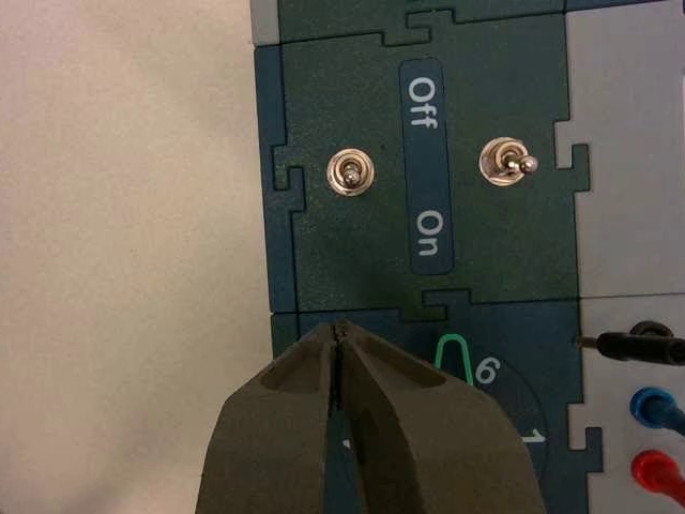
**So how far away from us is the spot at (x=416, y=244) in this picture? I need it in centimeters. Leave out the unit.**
16.5

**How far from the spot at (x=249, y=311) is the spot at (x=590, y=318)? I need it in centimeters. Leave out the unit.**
16.5

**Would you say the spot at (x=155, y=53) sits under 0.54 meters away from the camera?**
Yes.

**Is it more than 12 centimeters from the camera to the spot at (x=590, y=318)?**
Yes.

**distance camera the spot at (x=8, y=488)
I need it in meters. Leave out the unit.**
0.262

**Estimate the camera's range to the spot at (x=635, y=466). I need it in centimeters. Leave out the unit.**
16.3

